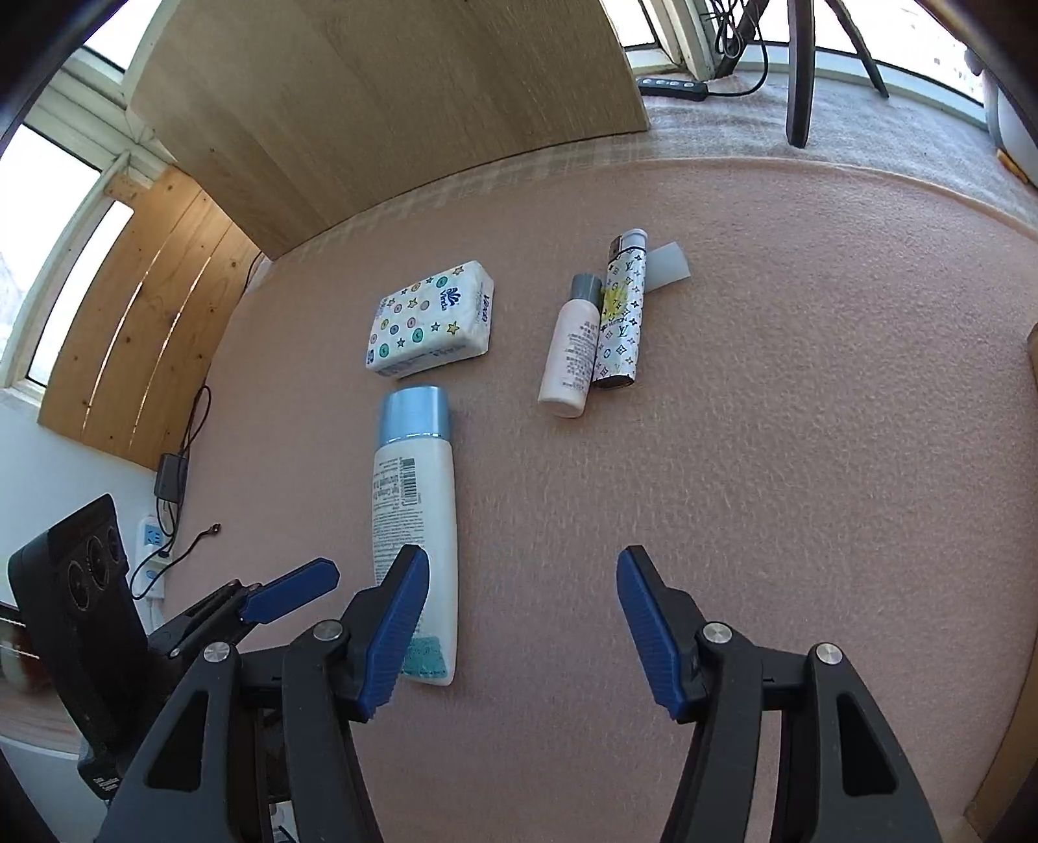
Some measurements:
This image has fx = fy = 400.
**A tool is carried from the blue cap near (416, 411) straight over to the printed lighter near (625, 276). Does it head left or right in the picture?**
right

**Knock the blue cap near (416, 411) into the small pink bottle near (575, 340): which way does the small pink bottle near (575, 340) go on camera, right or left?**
right

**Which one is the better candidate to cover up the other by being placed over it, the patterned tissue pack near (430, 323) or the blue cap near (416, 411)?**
the patterned tissue pack

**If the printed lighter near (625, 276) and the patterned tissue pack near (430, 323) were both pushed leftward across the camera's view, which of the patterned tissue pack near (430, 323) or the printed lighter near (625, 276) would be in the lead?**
the patterned tissue pack

